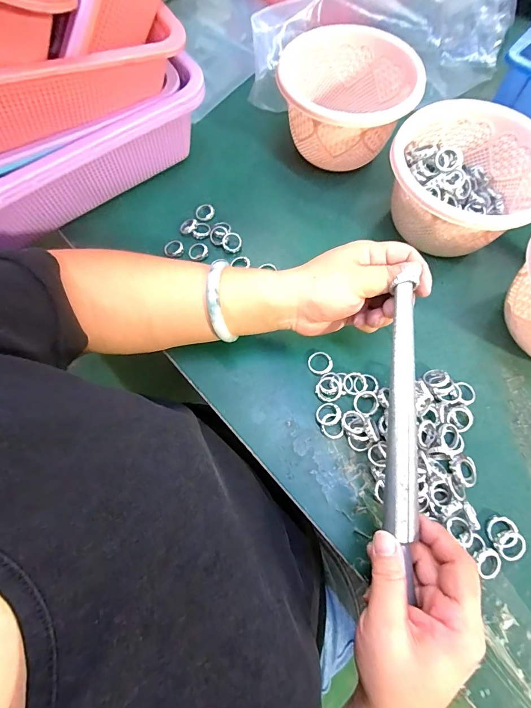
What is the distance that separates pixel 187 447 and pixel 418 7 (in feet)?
1.702

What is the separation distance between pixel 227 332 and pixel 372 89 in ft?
1.203

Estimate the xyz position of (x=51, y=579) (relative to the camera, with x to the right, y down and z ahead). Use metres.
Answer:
(-0.083, 0.087, 0.137)

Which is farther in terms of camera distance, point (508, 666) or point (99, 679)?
point (508, 666)

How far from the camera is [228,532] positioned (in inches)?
8.16

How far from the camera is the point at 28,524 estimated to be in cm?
14.1

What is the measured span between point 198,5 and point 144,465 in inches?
28.81

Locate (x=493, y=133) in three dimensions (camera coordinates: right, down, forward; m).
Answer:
(0.233, -0.224, 0.350)

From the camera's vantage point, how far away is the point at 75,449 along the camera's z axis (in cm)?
16.7

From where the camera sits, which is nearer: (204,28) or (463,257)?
(463,257)

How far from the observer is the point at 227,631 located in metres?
0.167

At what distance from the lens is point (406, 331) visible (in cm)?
25.5

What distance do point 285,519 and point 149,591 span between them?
20.0cm

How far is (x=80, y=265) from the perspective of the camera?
0.277 m

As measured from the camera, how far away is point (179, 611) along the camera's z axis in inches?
6.16

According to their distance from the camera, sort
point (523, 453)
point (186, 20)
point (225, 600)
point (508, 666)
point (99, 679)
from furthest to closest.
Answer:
point (186, 20) → point (523, 453) → point (508, 666) → point (225, 600) → point (99, 679)

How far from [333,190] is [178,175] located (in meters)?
0.188

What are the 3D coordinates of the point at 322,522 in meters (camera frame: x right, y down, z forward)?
(0.047, 0.137, 0.284)

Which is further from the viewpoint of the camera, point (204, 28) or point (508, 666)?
point (204, 28)

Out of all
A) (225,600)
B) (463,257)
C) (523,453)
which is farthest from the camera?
(463,257)

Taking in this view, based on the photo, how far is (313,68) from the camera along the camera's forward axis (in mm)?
410

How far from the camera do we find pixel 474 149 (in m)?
0.368

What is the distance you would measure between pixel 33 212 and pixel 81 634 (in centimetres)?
34.9
